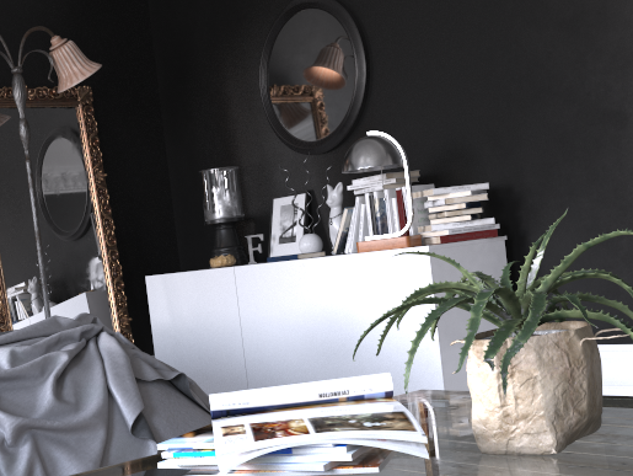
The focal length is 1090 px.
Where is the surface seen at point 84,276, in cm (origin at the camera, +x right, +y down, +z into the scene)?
(-152, 25, 703)

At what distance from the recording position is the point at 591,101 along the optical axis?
520 centimetres

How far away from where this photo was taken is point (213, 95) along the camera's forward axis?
23.9 ft

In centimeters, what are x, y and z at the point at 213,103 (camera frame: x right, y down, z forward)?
(-69, -89, 728)

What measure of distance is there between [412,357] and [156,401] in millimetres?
2680

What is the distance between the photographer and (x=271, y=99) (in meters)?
6.80

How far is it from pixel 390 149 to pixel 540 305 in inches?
146

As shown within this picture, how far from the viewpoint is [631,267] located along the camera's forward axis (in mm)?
5109

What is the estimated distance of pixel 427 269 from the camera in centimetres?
513

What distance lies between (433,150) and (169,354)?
6.95 ft

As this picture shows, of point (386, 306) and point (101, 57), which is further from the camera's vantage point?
point (101, 57)

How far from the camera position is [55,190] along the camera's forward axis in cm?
701

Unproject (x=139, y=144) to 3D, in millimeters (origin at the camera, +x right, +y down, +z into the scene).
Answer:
(-1233, -651, 7576)

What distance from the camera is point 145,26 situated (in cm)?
770

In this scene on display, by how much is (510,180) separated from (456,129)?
427mm

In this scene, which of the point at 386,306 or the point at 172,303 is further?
the point at 172,303

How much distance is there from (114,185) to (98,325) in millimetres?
3182

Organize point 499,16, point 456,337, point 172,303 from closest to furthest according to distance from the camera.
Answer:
point 456,337
point 499,16
point 172,303

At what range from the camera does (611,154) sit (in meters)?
5.14

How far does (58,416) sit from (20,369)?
0.23m

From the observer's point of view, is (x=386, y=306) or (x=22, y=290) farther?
(x=22, y=290)

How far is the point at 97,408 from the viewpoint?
393cm

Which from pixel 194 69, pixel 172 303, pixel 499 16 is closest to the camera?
pixel 499 16
